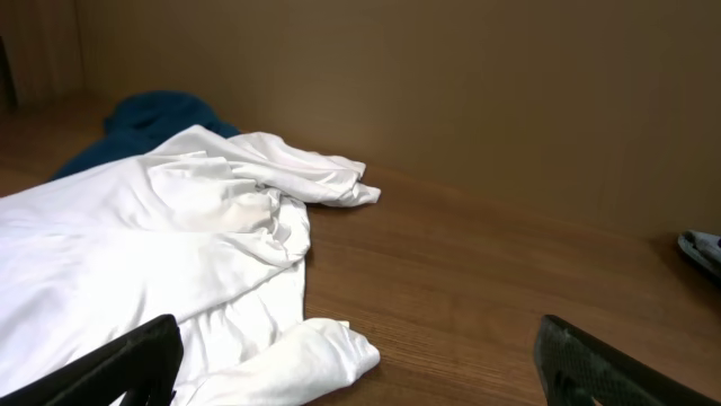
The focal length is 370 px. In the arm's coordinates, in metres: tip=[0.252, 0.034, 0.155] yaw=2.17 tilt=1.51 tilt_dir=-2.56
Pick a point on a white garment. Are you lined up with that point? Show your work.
White garment: pixel (166, 232)
Going straight down, the gripper lands: below the image
Offset right in the image ≈ -0.142 m
Offset up in the image ≈ 0.201 m
Image right, in the arm's axes = (cos(yaw), sin(yaw)) = (cos(2.17), sin(2.17)) = (-0.564, 0.826)
Image up, in the arm's axes = (-sin(yaw), cos(yaw)) = (-0.826, -0.564)
Move = offset right × image right + offset up × image up = -0.142 × (-0.564, 0.826) + 0.201 × (-0.826, -0.564) = (-0.086, -0.231) m
New position = tip + move = (0.252, 0.034) + (-0.086, -0.231) = (0.166, -0.197) m
Length of the move = √((-0.086)² + (-0.231)²) = 0.246 m
Lined up (within 0.02 m)? 0.246 ≥ 0.02, so no
